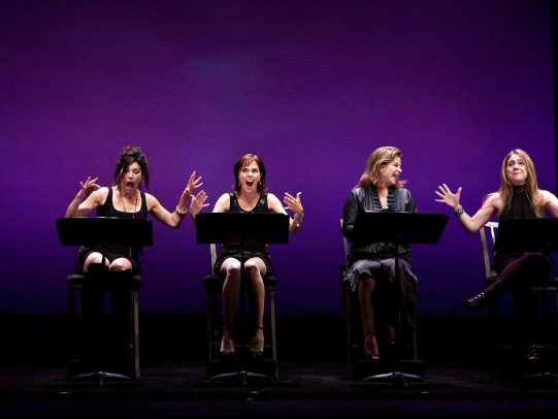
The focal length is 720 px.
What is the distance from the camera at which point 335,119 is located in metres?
5.42

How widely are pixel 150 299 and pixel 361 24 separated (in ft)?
8.51

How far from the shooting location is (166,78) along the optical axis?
5.39 m

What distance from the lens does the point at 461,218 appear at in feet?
14.8

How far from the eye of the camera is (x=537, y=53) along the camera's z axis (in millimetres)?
5471

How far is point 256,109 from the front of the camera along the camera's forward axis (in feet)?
17.8

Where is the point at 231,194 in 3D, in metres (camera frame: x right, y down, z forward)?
(-0.31, -0.10, 4.69)

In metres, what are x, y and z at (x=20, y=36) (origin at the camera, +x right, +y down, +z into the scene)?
(-1.91, -1.28, 5.30)

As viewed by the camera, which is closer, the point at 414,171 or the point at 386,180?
the point at 386,180

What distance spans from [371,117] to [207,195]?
1356mm

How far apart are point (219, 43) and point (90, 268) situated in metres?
2.14

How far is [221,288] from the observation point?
171 inches

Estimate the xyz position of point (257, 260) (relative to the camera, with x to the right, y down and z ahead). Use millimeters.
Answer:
(-130, 306, 4338)

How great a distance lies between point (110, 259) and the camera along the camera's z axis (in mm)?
4307

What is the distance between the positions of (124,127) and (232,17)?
3.84ft

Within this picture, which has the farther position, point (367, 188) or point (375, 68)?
point (375, 68)

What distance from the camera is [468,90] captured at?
5.45m

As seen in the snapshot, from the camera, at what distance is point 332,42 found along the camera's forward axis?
5462mm

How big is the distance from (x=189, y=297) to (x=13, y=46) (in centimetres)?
225

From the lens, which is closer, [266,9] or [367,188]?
[367,188]

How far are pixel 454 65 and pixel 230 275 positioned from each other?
250cm
